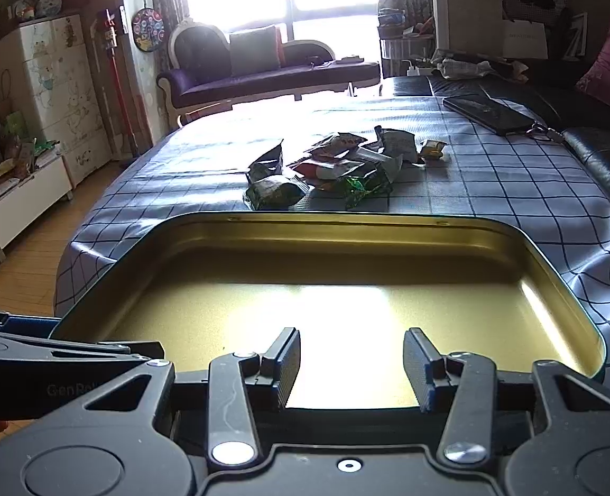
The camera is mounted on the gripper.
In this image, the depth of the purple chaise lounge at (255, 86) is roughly 269 cm.
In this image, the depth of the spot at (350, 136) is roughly 45 cm.
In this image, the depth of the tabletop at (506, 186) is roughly 38 cm.
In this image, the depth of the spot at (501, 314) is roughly 24 cm.
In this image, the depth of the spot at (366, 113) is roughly 61 cm.
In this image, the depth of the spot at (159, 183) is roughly 52 cm.
